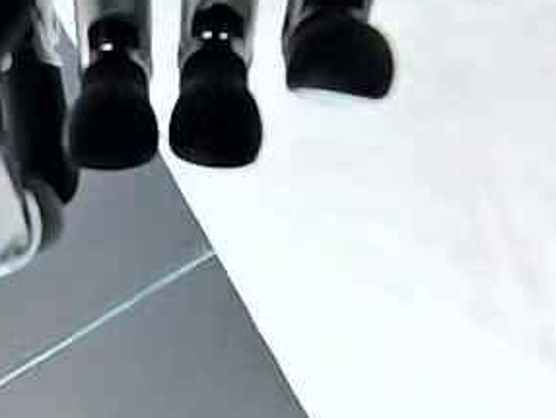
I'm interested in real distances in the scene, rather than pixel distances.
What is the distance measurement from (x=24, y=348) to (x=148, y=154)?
910mm

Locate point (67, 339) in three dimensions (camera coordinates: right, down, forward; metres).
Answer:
(-0.329, 0.208, 0.946)

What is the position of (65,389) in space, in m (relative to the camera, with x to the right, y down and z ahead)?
(-0.333, 0.287, 0.953)

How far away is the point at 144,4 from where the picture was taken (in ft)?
0.45

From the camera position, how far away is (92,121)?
120 millimetres

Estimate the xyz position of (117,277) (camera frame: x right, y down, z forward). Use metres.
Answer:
(-0.251, 0.110, 0.958)

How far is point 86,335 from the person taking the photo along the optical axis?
0.95 m

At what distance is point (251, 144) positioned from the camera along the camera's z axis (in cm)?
13.0

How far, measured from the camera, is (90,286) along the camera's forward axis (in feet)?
3.10

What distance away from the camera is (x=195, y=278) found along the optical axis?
39.19 inches

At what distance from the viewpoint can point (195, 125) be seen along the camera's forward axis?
0.13 m

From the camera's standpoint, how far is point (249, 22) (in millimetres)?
142

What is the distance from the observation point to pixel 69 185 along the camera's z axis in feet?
0.52
